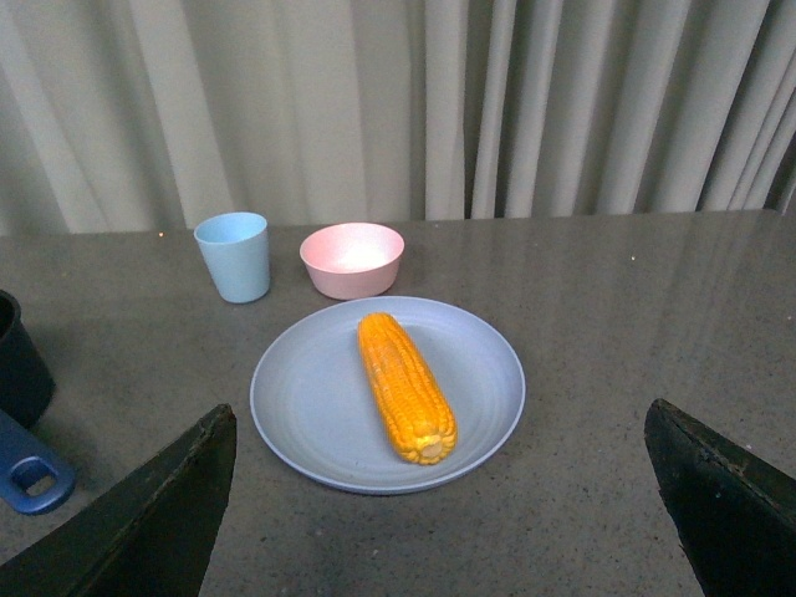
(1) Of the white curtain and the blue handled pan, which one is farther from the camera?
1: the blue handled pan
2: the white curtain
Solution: 2
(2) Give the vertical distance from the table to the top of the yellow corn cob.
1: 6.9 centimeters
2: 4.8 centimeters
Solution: 2
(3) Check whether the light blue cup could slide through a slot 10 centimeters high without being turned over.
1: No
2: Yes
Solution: 2
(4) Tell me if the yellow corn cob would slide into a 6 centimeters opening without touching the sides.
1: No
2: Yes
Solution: 2
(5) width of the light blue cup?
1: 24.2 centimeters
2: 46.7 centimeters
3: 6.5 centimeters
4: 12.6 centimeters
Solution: 3
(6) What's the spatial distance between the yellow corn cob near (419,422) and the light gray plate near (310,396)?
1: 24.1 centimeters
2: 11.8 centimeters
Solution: 2
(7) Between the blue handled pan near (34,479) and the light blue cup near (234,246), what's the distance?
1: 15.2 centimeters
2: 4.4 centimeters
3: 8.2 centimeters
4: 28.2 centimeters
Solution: 4
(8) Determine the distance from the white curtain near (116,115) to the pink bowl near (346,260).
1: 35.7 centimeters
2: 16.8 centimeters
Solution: 1
